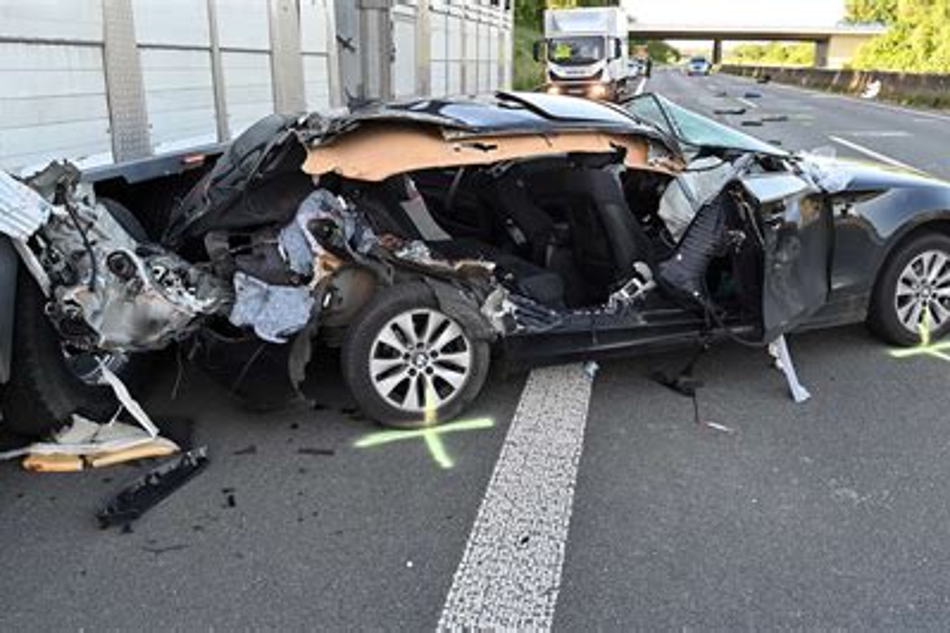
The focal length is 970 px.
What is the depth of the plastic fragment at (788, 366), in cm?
488.7
